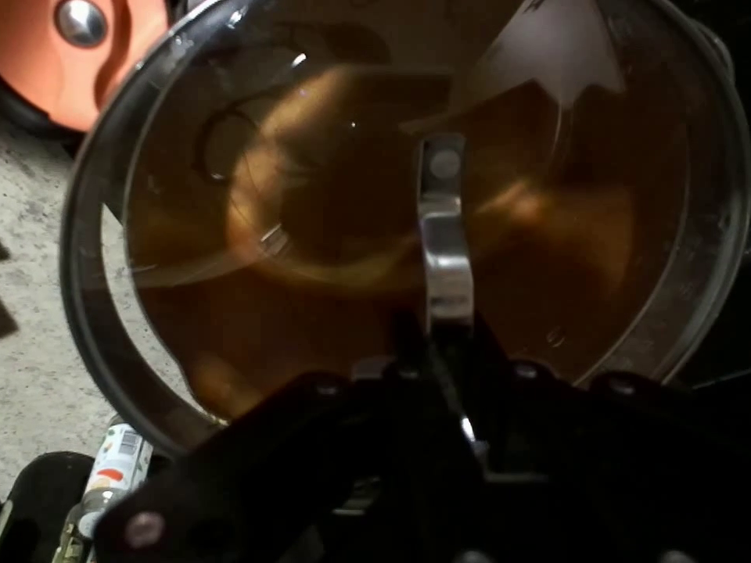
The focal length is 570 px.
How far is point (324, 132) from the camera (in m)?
0.207
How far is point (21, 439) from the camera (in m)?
0.535
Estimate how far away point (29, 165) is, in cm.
37.8
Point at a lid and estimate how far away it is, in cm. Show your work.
Position in the image: (578, 88)
Edges: (67, 209), (749, 209)
Size in the image = 749 - 67 = 682 px
Real size ≈ 21.5 cm
Distance = focal length * real size / size in the image = 570 * 21.5 / 682 = 18.0 cm
